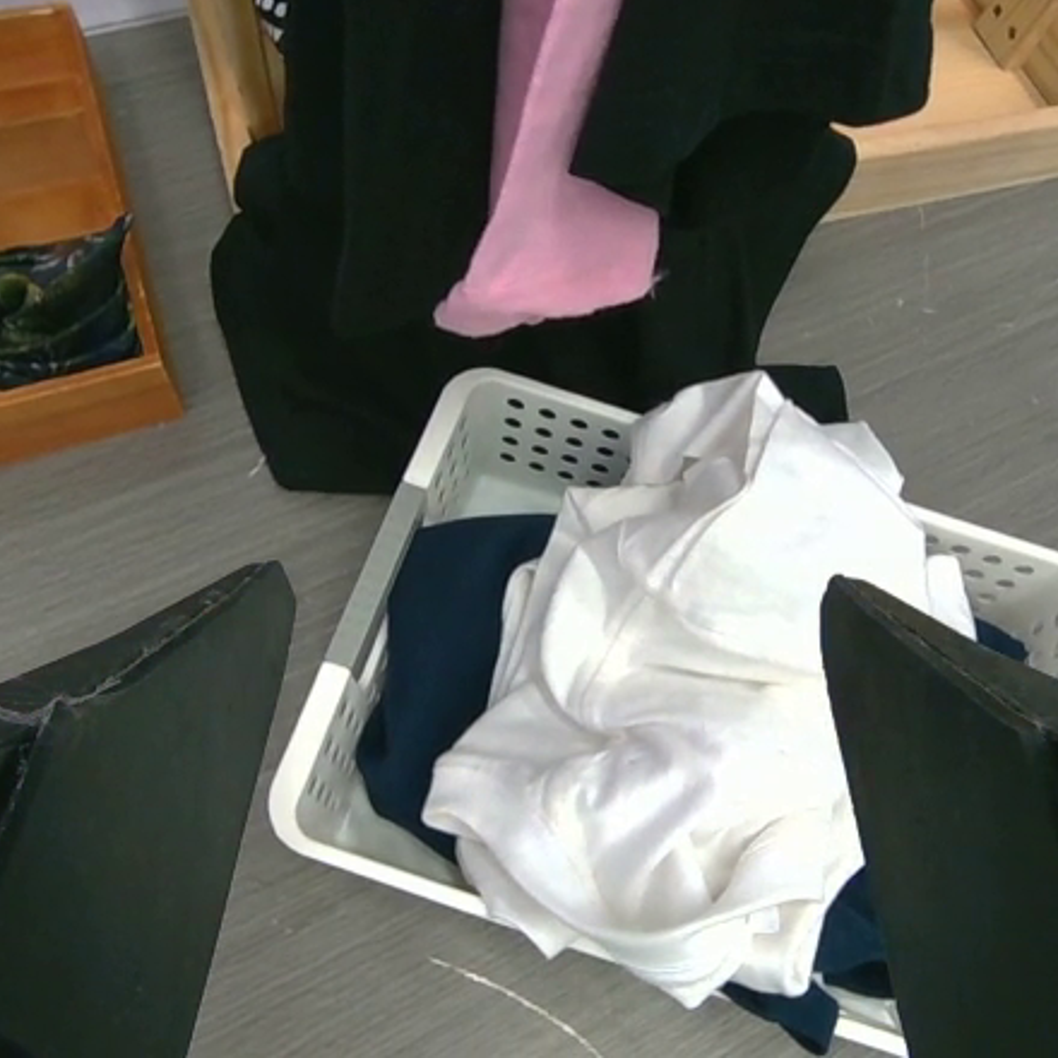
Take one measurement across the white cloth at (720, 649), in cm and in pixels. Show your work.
Real span: about 18.6 cm
Edges: (587, 940), (823, 429)
Span in pixels = sqrt((823 - 587)^2 + (940 - 429)^2) = 563 px
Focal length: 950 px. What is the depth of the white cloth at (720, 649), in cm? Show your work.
Depth = focal length * real span / span in pixels = 950 * 18.6 / 563 = 31.4 cm
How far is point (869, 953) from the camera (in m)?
0.332
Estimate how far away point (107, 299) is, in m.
0.437
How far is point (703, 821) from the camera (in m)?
0.297
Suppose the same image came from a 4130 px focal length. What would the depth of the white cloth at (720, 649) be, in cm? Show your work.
Depth = focal length * real span / span in pixels = 4130 * 18.6 / 563 = 136.4 cm
